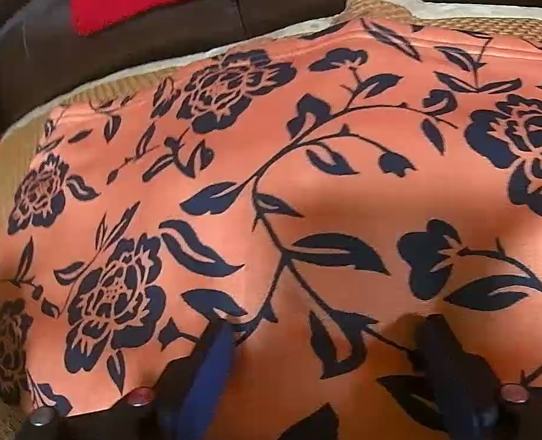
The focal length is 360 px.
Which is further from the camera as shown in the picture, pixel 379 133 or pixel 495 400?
pixel 379 133

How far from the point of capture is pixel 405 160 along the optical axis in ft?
0.414

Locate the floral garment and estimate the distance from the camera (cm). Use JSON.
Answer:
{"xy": [375, 190], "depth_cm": 12.4}

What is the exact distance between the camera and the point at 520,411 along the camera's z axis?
0.057m

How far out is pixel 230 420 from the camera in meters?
0.098

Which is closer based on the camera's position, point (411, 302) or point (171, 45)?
point (411, 302)

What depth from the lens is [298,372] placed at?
100 millimetres

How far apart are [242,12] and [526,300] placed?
327 mm

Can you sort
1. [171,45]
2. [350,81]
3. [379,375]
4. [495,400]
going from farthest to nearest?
[171,45] > [350,81] > [379,375] > [495,400]

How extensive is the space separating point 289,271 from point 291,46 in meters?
0.136

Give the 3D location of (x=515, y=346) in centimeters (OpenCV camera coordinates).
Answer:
(6.9, 3.7, 8.4)

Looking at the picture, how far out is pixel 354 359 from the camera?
97 millimetres

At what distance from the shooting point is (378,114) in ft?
0.465

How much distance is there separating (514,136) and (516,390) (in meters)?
0.099

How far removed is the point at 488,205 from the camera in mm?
108

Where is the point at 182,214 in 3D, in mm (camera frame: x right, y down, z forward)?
(-38, -2, 154)

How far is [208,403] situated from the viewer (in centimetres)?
8.9

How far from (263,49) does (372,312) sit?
166mm
